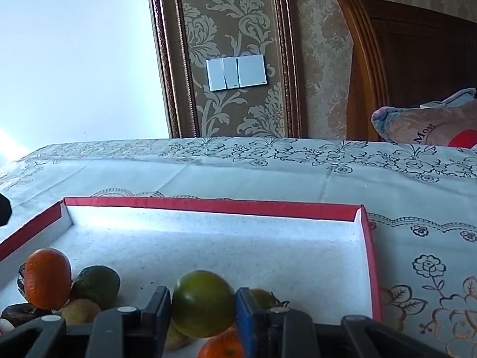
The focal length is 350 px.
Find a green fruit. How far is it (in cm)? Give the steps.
Position in the image: (203, 304)
Opposite edges: (203, 270), (203, 338)
Span in pixels = 338 - 270 = 68 px
True span ~ 2.7 cm
Depth = focal length * true span / span in pixels = 350 * 2.7 / 68 = 13.9 cm
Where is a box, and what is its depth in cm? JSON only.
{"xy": [369, 258], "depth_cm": 22.2}
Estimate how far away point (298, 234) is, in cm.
29.5
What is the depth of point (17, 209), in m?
0.461
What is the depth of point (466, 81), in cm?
114.1
